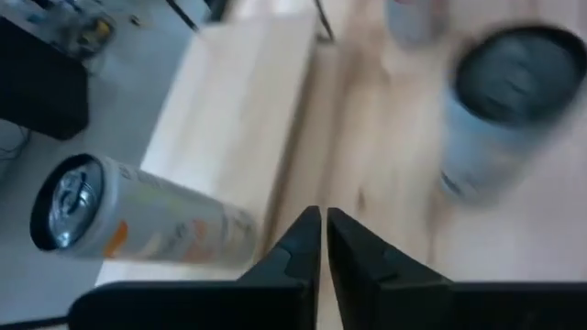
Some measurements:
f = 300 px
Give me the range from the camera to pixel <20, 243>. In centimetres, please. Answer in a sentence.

From where the picture was taken, pixel <20, 243> is about 185.1 centimetres away.

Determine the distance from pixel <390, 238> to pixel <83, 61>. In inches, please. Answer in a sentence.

Between pixel <390, 238> and pixel <83, 61>, the distance is 114.1 inches.

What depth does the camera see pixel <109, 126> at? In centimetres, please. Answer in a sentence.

The depth of pixel <109, 126> is 192.4 centimetres.

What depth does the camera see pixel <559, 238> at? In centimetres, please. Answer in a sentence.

Along the camera's viewing axis, pixel <559, 238> is 22.8 centimetres out.

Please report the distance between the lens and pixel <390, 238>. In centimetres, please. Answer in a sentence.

Pixel <390, 238> lies at roughly 27.6 centimetres from the camera.

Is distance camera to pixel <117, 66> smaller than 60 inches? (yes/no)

No.

